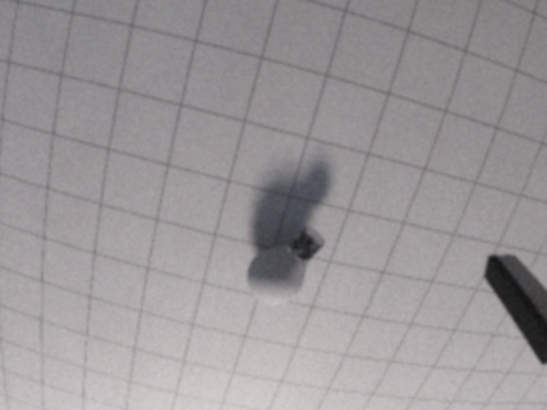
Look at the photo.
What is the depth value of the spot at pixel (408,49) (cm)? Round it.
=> About 22 centimeters.
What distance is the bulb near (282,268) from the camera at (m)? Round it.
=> About 0.24 meters.
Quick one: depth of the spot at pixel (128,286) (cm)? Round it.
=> About 27 centimeters.
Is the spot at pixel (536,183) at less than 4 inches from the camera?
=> Nope.
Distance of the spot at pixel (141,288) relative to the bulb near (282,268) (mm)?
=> About 91 millimeters.
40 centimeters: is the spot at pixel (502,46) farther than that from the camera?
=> Nope.
